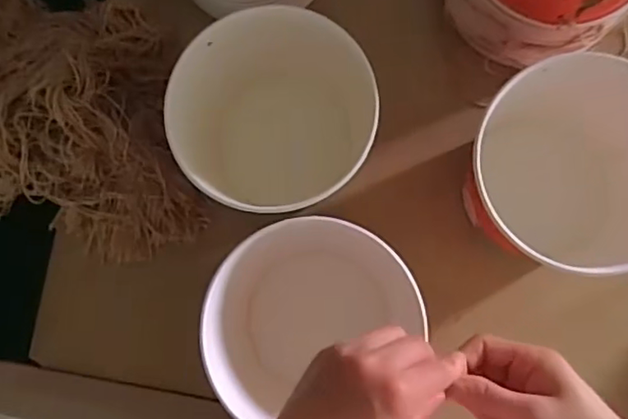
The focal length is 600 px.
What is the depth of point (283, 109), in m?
0.481
